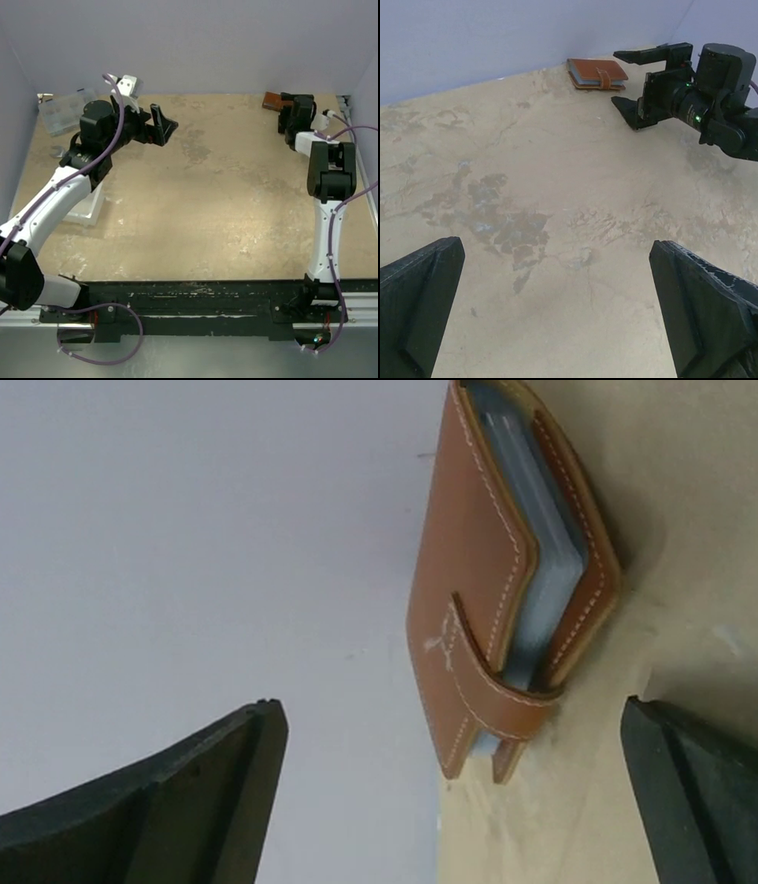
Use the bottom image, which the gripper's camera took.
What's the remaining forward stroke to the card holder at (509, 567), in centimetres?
Something like 2.1 cm.

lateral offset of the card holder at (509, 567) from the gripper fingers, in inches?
That's 0.5 in right.

